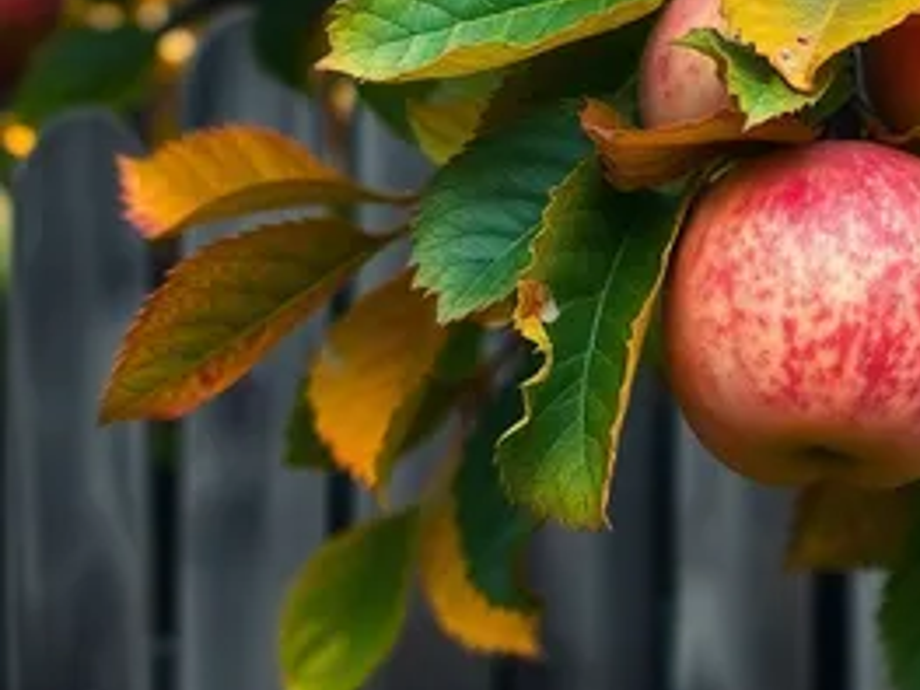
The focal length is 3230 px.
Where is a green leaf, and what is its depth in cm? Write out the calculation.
Pixel: (585, 341)
Opposite edges: (550, 516), (617, 190)
Size in pixels = √((617 - 550)² + (516 - 190)²) = 333 px
True size ≈ 6.9 cm
Distance from the camera = focal length × true size / size in pixels = 3230 × 6.9 / 333 = 66.9 cm
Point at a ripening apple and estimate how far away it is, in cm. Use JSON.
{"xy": [837, 316], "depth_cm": 67.6}
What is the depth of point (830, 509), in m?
0.866
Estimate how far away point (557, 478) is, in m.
0.662
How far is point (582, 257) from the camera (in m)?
0.687
